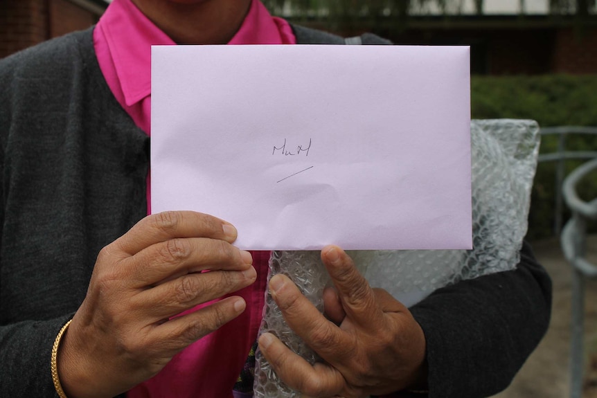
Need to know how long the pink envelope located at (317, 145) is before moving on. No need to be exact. 20 centimeters
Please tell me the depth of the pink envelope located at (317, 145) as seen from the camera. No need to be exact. 55 centimeters
